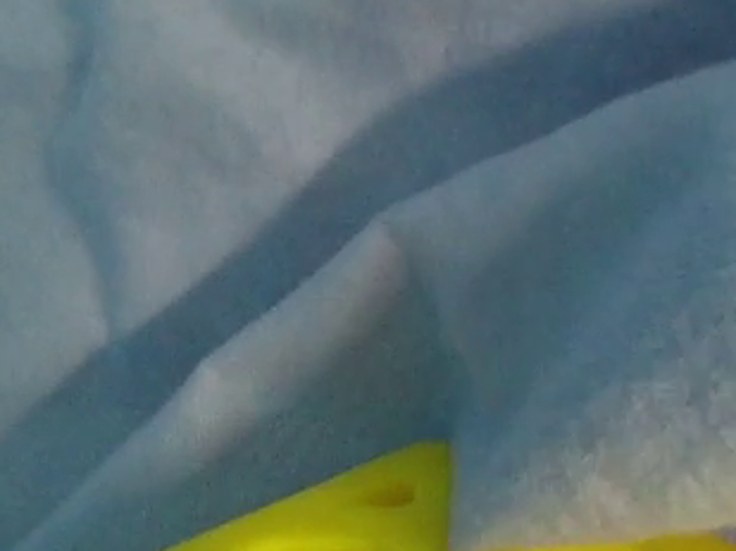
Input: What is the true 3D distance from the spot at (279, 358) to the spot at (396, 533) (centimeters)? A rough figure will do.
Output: 4cm.
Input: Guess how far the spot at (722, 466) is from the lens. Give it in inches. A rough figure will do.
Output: 3in.
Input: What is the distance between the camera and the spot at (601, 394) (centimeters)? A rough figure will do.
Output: 8cm.
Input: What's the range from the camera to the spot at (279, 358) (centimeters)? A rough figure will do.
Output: 11cm.
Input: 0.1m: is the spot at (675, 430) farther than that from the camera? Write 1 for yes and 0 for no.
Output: 0
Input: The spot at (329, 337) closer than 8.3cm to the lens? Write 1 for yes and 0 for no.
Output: 0
